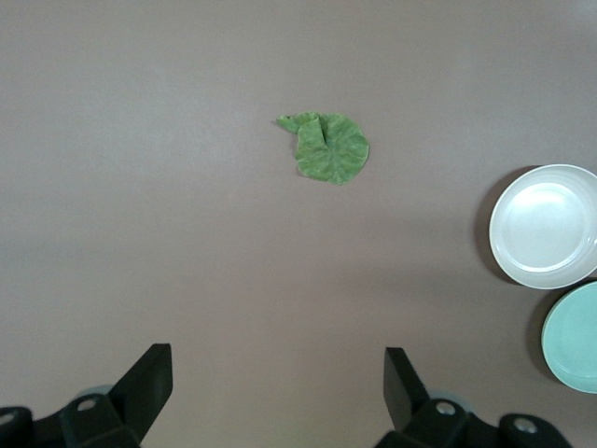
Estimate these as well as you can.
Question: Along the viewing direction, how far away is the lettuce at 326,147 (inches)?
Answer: 22.1 inches

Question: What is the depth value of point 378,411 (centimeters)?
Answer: 63.4 centimeters

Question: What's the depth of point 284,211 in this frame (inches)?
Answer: 23.1 inches

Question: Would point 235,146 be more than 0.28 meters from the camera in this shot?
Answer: yes

